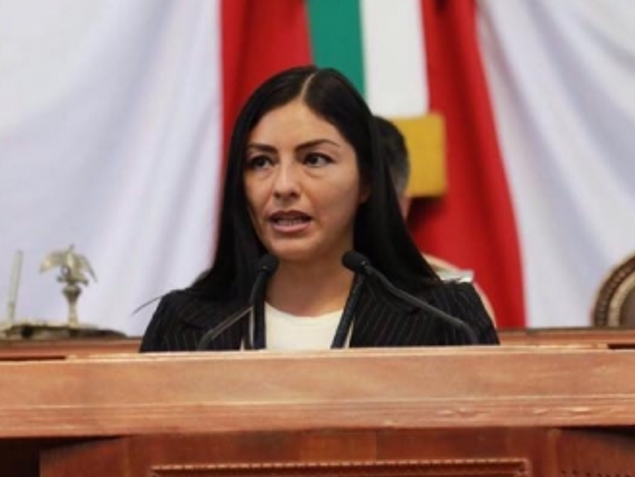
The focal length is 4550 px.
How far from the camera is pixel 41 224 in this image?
11.5 meters

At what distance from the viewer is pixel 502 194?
1135 cm

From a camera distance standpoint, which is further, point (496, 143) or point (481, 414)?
point (496, 143)

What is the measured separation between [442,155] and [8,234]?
111cm

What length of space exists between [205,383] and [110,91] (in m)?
7.29

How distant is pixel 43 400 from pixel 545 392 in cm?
48

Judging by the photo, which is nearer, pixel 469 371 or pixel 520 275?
pixel 469 371

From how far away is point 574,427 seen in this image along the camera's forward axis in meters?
4.30

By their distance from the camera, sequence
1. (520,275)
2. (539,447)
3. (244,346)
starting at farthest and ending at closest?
(520,275)
(244,346)
(539,447)

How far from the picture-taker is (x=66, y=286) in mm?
9660

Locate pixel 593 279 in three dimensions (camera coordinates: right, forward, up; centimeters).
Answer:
(68, 1128, -10)

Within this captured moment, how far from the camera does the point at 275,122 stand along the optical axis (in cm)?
603

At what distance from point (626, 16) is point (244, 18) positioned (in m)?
0.98

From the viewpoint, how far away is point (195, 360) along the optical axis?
14.2 feet

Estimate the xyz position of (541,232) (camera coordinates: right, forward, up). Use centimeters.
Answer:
(56, 1139, 1)

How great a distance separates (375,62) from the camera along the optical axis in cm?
1144

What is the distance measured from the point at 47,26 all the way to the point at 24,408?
735 cm

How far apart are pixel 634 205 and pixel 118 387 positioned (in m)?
7.07

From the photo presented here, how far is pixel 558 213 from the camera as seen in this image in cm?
1137

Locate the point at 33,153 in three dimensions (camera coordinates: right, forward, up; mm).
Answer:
(-719, 11540, 215)

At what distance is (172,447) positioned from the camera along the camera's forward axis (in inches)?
168

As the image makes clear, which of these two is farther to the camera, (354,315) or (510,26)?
(510,26)

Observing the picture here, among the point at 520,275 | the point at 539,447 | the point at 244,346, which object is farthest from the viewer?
the point at 520,275
